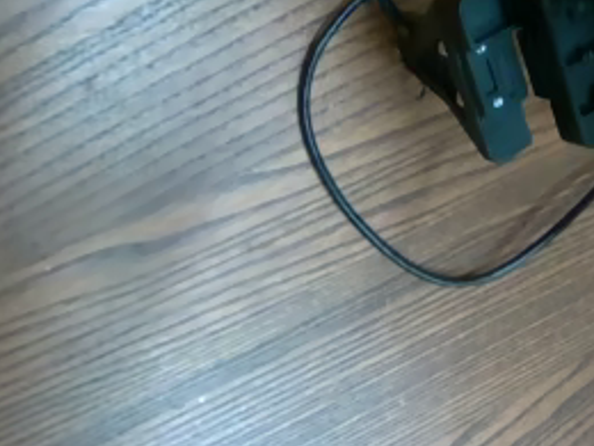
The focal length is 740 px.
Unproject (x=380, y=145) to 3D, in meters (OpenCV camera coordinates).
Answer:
(0.038, -0.036, 0.336)

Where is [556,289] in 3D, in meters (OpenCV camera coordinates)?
(0.133, 0.033, 0.383)

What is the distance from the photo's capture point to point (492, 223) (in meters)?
0.363

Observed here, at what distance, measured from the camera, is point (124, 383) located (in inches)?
12.51

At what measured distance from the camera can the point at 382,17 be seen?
325 millimetres

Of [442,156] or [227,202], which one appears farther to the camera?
[442,156]

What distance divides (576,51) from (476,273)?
14.6 cm

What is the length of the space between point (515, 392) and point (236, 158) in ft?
0.624

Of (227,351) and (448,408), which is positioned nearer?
(227,351)

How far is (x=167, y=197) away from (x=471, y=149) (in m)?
0.145

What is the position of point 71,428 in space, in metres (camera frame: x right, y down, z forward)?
(-0.092, 0.083, 0.314)

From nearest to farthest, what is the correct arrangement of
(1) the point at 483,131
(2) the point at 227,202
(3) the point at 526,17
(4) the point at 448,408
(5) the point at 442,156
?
1. (3) the point at 526,17
2. (1) the point at 483,131
3. (2) the point at 227,202
4. (5) the point at 442,156
5. (4) the point at 448,408

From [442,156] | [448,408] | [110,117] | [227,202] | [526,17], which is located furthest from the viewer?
[448,408]

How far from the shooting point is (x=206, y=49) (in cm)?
30.3

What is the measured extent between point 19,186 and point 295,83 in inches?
4.72

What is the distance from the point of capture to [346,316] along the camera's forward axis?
0.346 meters

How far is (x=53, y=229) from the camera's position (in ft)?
0.973

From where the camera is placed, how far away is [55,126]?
0.950 feet

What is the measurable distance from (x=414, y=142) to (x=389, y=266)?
5.8 cm

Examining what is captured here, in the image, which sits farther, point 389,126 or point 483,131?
point 389,126

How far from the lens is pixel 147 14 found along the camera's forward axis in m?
0.292

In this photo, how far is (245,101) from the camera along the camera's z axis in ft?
1.024

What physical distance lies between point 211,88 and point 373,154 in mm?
80
